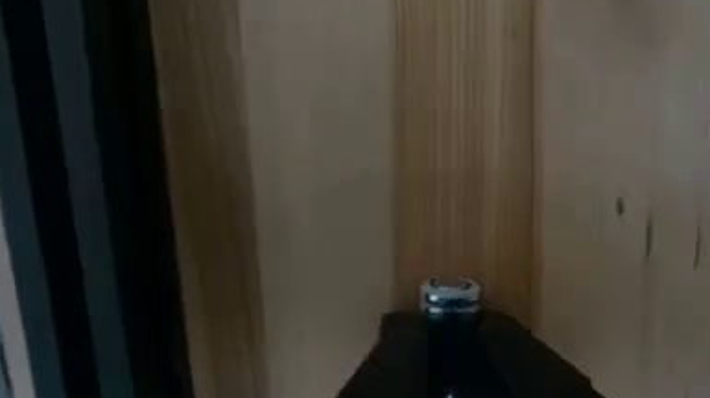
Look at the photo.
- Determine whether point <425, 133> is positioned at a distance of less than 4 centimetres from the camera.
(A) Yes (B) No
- (B)
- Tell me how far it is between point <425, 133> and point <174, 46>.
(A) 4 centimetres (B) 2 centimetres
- (A)
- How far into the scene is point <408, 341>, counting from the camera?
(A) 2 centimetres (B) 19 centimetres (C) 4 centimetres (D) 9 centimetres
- (D)
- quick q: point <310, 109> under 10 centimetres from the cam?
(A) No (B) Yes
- (B)
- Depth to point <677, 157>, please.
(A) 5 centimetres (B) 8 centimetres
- (B)
